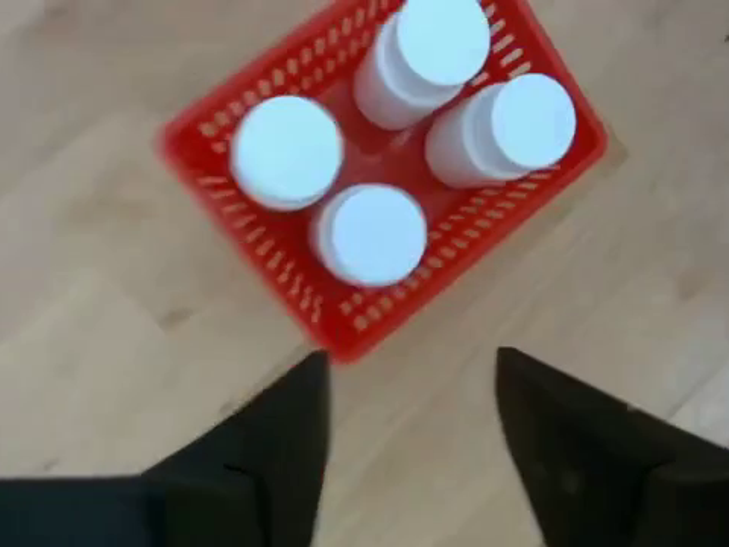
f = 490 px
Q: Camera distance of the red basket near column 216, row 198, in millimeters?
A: Roughly 185 millimeters
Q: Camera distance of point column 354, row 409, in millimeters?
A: Roughly 259 millimeters
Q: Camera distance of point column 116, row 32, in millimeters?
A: Roughly 221 millimeters
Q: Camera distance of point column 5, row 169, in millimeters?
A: Roughly 216 millimeters
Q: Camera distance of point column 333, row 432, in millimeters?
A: Roughly 257 millimeters
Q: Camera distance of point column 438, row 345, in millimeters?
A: Roughly 265 millimeters
